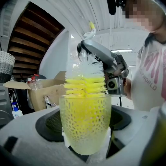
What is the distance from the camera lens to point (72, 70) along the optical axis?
2.84 inches

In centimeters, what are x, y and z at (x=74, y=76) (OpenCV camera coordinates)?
(-1.3, -1.0, 7.1)

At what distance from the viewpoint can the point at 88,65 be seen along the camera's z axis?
0.072 m

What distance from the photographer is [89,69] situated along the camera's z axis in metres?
0.071

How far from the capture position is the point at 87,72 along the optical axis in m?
0.071

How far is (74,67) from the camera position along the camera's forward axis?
0.073 m

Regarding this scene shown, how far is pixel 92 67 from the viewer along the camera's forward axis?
0.237 ft

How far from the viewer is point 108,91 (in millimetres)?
133

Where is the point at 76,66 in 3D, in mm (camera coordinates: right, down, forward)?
(-9, -26, 73)

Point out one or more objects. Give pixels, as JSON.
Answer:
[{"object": "cup", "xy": [85, 126]}]

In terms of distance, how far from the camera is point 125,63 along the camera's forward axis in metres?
0.118
